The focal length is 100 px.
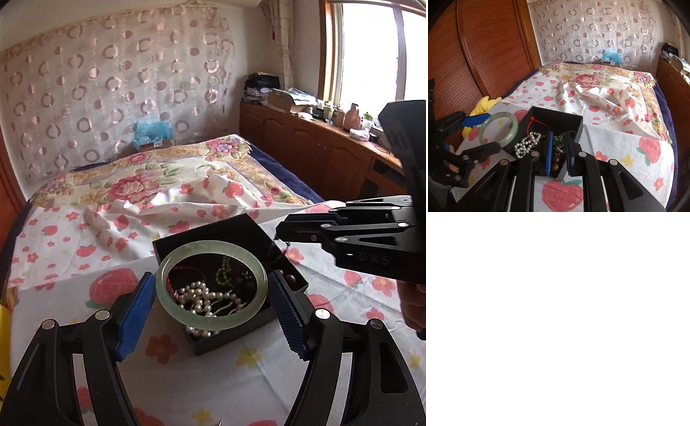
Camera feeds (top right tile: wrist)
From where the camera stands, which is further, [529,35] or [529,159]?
[529,35]

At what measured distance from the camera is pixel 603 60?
1.487 m

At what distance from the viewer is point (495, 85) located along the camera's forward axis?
0.815 metres

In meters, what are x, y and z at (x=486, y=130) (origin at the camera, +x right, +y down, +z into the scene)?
(-0.260, 0.075, 0.289)

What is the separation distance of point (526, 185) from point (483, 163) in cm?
26.8

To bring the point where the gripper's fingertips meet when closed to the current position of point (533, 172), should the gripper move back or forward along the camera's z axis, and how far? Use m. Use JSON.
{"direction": "back", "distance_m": 0.065}

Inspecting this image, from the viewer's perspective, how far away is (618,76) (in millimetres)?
885

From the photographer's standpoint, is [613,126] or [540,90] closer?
[613,126]

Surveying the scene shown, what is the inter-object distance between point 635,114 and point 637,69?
152.6 centimetres

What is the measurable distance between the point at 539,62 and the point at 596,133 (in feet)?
7.485

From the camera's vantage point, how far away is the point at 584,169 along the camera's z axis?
0.068 metres

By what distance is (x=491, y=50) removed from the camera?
2.131ft

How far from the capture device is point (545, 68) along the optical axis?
1.185 metres

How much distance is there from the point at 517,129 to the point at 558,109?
0.519 metres

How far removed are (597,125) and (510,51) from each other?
1.069 m

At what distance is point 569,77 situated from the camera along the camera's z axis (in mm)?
1017

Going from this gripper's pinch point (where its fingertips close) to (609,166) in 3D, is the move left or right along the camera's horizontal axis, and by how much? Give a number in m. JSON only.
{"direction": "right", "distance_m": 0.039}

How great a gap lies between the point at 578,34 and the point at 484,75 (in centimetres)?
165.2

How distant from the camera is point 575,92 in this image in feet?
2.566

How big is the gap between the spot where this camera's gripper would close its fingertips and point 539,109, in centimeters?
12.1

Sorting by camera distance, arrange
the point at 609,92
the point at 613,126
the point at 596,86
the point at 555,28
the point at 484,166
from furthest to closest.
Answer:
the point at 555,28
the point at 596,86
the point at 609,92
the point at 613,126
the point at 484,166

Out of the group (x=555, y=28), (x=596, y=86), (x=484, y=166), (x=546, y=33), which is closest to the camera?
(x=484, y=166)

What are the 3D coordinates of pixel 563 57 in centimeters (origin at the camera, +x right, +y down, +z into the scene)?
(9.4, -109.6, 189.4)

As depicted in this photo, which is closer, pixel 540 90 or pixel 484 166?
pixel 484 166

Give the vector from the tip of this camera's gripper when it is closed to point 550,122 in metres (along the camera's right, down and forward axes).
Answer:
(-0.021, -0.007, 0.112)

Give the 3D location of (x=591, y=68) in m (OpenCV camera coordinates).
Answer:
(0.390, -0.503, 1.088)

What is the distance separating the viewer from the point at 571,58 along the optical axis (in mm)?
1840
